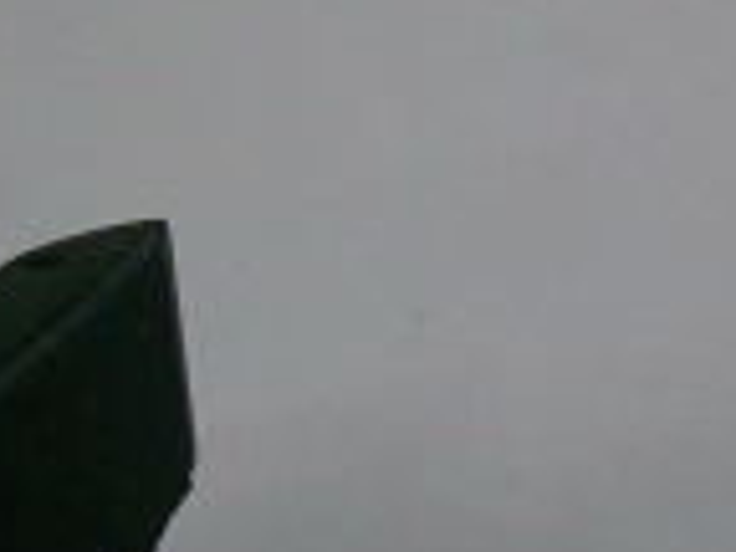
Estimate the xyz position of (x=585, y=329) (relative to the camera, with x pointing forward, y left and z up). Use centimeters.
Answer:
(19.2, -3.8, -0.9)

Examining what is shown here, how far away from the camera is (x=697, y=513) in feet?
0.560

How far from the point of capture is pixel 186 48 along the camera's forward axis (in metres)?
0.234

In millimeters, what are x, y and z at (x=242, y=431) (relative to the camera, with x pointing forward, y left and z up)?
(180, 18, -24)

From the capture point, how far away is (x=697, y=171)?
0.711ft

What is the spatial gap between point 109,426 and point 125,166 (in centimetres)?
13.2

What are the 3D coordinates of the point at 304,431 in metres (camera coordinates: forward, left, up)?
(0.180, 0.009, -0.024)

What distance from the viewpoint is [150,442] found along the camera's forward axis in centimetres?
9.4

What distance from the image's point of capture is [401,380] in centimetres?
18.6

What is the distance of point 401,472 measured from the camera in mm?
176

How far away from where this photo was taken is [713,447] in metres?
0.178

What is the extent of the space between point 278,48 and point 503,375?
0.089m

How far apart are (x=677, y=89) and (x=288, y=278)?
9.5 cm

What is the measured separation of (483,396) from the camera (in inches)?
7.25

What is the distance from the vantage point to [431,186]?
213 millimetres

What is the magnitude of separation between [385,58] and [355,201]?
0.132 ft

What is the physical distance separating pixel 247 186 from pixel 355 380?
0.153 ft

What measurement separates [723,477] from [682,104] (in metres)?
0.089
